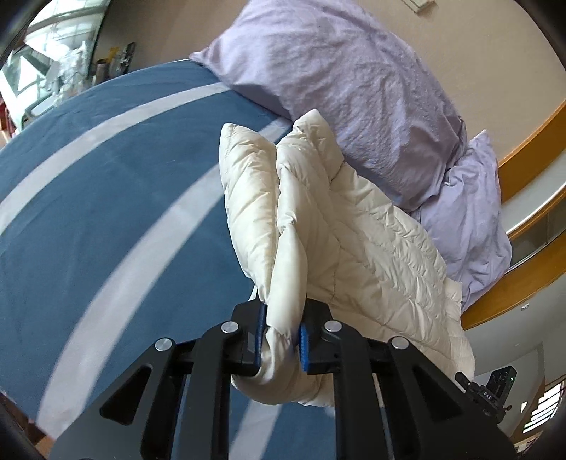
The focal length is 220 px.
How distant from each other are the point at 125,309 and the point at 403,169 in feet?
1.617

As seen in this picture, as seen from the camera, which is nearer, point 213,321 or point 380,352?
point 380,352

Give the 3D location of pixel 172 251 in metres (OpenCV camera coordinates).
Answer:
(-0.088, 0.018, 0.156)

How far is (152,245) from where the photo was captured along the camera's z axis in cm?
14.8

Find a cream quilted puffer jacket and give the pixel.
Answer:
(347,247)

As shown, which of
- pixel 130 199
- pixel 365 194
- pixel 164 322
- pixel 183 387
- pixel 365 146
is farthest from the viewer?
pixel 365 146

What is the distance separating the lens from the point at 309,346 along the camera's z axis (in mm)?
71

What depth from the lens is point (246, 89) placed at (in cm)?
31.7

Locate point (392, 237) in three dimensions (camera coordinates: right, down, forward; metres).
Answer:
(0.142, 0.012, 0.250)

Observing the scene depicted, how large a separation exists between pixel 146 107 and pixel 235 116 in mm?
140

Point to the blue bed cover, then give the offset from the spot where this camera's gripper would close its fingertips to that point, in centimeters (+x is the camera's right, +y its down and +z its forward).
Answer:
(105,219), offset (-14.1, -4.2, -0.1)

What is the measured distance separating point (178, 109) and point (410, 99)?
0.414 meters

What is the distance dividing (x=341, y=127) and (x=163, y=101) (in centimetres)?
29.9

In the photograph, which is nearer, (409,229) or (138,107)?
(138,107)

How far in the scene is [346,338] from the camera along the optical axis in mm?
70

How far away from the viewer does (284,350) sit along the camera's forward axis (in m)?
0.077

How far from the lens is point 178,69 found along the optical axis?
0.272 m

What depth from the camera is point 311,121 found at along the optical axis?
0.216 metres

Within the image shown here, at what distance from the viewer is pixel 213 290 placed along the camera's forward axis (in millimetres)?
163
